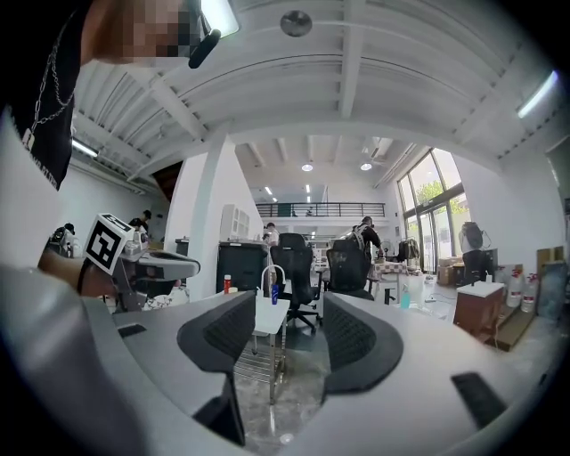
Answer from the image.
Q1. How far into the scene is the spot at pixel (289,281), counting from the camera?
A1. 1.45 meters

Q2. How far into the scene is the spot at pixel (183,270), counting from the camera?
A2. 0.18 meters

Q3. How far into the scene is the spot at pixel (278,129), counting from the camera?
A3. 1.42 meters

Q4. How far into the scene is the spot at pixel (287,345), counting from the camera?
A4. 1.12 meters

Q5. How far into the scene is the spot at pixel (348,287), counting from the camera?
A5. 1.70 meters

